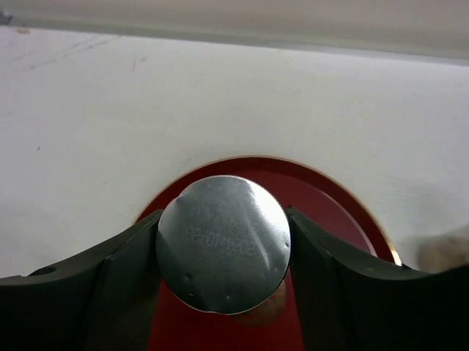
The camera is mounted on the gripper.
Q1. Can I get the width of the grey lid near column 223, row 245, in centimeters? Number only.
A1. 5.4

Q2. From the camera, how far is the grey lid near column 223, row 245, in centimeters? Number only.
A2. 11.3

